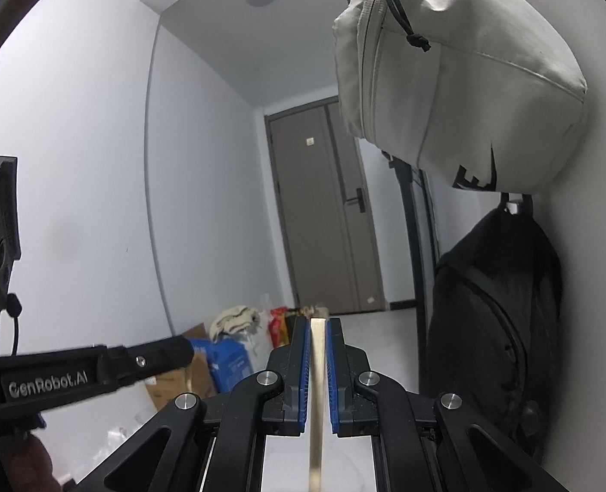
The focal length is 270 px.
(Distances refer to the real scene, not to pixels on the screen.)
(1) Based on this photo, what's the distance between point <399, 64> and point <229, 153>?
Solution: 2.00m
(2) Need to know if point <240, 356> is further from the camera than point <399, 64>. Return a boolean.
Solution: True
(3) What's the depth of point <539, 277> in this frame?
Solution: 0.17m
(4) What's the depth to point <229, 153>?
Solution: 1.94m
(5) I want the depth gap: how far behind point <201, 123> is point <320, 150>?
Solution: 0.68m
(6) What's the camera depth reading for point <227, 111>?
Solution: 1.95m
